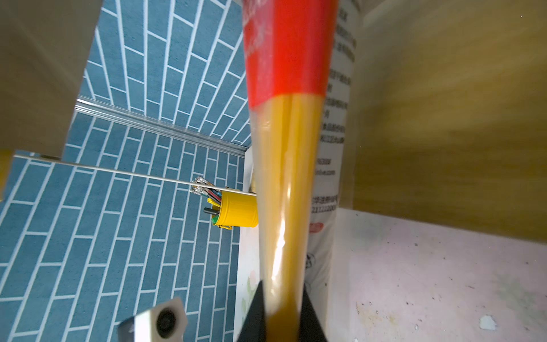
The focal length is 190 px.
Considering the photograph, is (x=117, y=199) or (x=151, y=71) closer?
(x=151, y=71)

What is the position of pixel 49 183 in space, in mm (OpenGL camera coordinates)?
(-549, -18, -465)

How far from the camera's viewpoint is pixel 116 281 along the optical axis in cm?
48.0

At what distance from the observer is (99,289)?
46.1 centimetres

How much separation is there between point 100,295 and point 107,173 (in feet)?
0.942

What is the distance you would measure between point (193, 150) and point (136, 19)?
0.371 meters

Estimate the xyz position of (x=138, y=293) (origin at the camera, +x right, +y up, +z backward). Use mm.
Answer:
(-354, -286, -497)

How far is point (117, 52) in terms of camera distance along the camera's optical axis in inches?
16.29

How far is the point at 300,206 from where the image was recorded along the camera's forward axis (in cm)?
6.2

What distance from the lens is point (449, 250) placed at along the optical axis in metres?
0.194

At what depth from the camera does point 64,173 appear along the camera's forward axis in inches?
19.11

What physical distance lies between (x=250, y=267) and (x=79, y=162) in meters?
0.524

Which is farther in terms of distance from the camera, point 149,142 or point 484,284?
point 149,142

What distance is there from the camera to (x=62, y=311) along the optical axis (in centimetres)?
42.3

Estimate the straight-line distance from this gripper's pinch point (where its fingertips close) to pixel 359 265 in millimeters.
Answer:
221

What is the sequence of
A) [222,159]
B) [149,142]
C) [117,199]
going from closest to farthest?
[117,199] → [149,142] → [222,159]

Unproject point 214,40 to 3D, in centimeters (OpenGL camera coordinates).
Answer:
(-12.2, 25.7, -39.0)

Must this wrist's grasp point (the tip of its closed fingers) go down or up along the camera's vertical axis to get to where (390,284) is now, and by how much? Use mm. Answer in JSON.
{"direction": "down", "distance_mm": 72}

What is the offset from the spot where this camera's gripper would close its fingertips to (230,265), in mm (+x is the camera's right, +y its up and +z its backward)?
(-147, -229, -546)

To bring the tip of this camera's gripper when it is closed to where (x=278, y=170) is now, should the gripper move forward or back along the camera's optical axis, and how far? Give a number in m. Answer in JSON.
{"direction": "back", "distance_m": 0.033}

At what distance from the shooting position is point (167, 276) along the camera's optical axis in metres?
0.540

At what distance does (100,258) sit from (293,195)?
63.3 cm

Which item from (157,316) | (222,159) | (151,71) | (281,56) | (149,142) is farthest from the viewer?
(222,159)

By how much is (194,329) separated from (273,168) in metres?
0.666

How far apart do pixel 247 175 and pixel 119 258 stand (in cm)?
40.4

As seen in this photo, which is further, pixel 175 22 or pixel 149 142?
pixel 149 142

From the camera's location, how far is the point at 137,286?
1.640 ft
